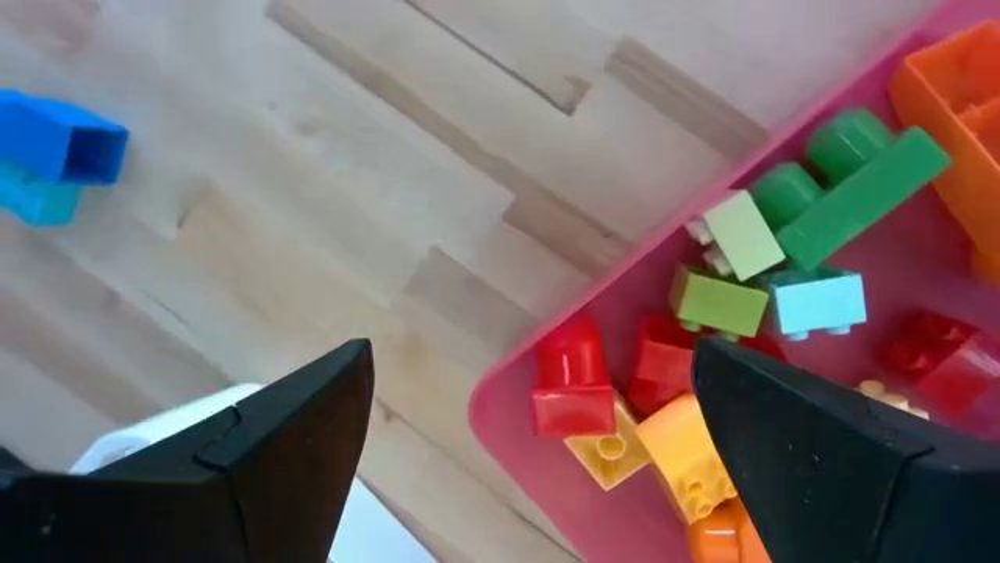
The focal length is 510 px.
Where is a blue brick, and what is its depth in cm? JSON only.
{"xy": [817, 297], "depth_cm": 20.0}
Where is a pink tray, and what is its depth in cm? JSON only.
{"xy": [619, 524], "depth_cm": 26.4}
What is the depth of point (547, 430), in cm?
19.3
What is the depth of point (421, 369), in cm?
26.9
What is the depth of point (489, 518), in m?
0.277
